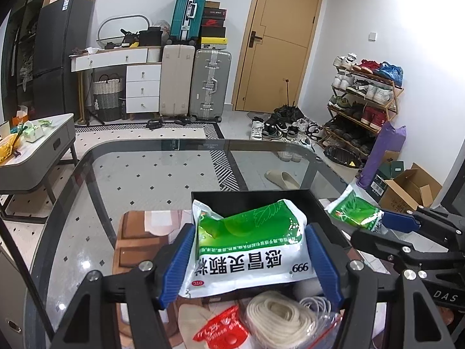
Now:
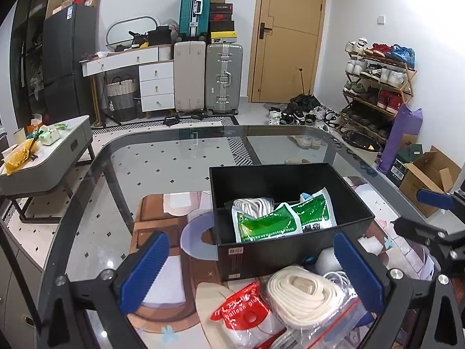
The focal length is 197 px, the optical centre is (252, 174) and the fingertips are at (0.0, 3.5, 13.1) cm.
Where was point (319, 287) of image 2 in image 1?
[295, 313]
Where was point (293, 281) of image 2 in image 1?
[271, 307]
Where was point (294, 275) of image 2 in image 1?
[271, 301]
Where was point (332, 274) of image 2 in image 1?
[308, 300]
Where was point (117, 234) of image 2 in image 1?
[96, 239]
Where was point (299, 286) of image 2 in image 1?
[276, 312]
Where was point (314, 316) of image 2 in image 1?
[291, 341]
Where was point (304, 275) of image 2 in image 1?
[281, 301]
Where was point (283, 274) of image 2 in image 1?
[261, 298]
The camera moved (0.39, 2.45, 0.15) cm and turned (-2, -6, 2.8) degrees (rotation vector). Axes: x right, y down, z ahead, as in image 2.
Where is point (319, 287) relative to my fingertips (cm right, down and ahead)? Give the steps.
Same point in image 1: (295, 313)
Lens distortion: too large to triangulate
Depth ~ 14.8 cm
Right of the camera ~ 6.0 cm
Down from the camera ~ 10.0 cm
From the fingertips = (right, down, depth) - fingertips = (6.0, 10.0, 14.8) - (0.0, 3.5, 13.1) = (6.0, 6.5, 1.7) cm
Is that point where the fingertips would close? no
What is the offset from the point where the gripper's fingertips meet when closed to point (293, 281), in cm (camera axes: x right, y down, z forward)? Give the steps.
Same point in image 1: (271, 307)
Lens distortion: too large to triangulate
Depth ~ 17.5 cm
Right of the camera ~ 4.2 cm
Down from the camera ~ 10.8 cm
From the fingertips = (right, down, depth) - fingertips = (4.2, 10.8, 17.5) - (0.0, 3.5, 13.1) = (4.2, 7.3, 4.4) cm
Is that point where the fingertips would close? no
